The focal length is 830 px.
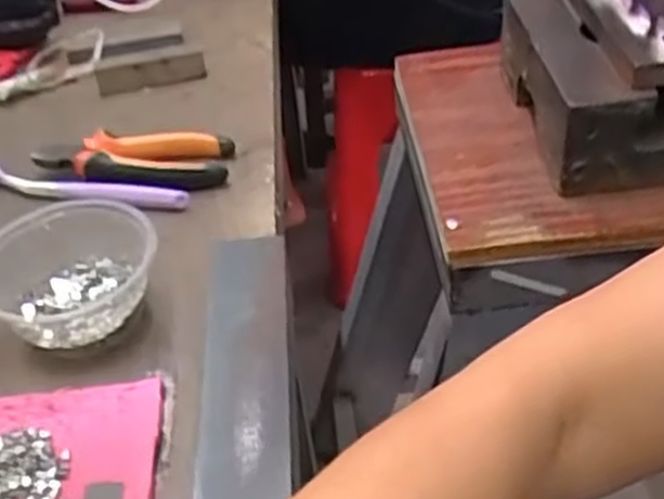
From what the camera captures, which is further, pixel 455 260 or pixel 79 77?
pixel 79 77

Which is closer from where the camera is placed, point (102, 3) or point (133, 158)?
point (133, 158)

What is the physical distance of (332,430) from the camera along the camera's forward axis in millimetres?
1147

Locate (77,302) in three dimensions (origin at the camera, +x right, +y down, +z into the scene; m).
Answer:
(-0.160, 0.033, 0.522)

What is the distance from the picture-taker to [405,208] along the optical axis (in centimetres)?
88.1

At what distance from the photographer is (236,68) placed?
2.465 feet

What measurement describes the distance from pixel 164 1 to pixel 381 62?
0.47m

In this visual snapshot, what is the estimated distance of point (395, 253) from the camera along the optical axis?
0.94 meters

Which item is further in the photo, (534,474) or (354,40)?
(354,40)

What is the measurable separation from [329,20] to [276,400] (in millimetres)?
825

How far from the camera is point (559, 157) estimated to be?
2.028ft

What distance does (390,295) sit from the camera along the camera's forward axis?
39.54 inches

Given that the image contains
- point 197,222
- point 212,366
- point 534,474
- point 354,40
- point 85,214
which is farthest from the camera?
point 354,40

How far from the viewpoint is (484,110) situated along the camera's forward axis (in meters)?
0.74

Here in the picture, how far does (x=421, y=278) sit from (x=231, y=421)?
0.59 m

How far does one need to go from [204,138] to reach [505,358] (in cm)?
35.8

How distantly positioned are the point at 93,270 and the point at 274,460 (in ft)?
0.62

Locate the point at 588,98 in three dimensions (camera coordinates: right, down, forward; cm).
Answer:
(17.8, -10.5, 58.1)

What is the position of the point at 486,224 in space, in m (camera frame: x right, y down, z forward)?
(0.114, -0.019, 0.613)

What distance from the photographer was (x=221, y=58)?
0.76 m

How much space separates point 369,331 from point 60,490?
0.66 m

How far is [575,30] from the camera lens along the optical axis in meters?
0.67

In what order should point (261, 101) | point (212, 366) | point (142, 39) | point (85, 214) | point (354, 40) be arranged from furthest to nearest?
point (354, 40), point (142, 39), point (261, 101), point (85, 214), point (212, 366)
